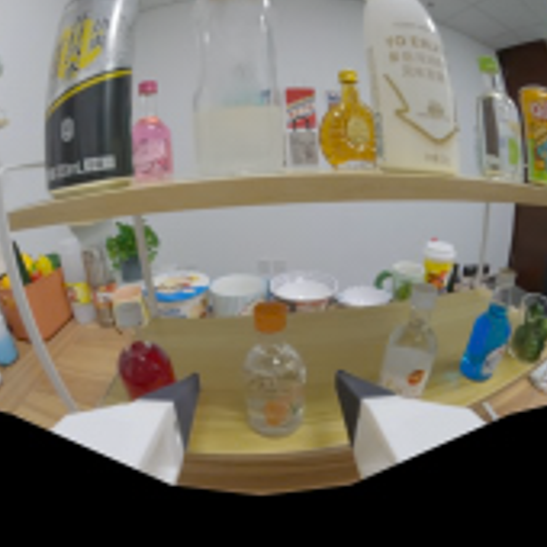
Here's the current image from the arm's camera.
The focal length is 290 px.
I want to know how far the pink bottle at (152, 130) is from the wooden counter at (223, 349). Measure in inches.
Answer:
Approximately 8.7 inches.
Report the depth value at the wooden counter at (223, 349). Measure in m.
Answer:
Approximately 0.280 metres.
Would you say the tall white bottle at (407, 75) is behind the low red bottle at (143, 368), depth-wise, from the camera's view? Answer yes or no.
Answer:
No.
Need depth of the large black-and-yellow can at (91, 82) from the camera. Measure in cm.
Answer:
Approximately 9.2 centimetres.
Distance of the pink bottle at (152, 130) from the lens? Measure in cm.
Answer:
Approximately 20.4 centimetres.
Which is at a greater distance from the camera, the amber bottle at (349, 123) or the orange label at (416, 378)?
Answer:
The amber bottle.
